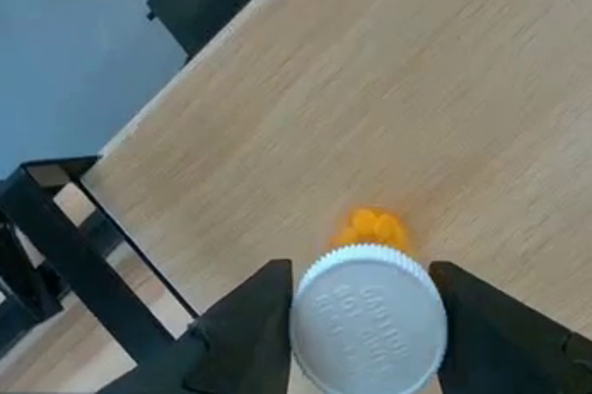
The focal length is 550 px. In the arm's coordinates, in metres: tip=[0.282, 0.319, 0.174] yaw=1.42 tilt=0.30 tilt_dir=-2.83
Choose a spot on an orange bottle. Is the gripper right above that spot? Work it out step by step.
Orange bottle: at (365, 323)
Where the gripper would land: (370, 288)
Gap right in the image ≈ 0.000 m
Gap up in the image ≈ -0.001 m
Image right, in the arm's axes = (cos(yaw), sin(yaw)) = (cos(1.42), sin(1.42)) = (0.150, 0.989)
Image up, in the arm's axes = (-sin(yaw), cos(yaw)) = (-0.989, 0.150)
Move = gap right × image right + gap up × image up = 0.000 × (0.150, 0.989) + (-0.001) × (-0.989, 0.150) = (0.001, 0.000) m
Target = tip + move = (0.282, 0.319) + (0.001, 0.000) = (0.283, 0.319) m
Length of the move = √(0.001² + 0.000²) = 0.001 m
Lined up (within 0.02 m)? 0.001 < 0.02, so yes
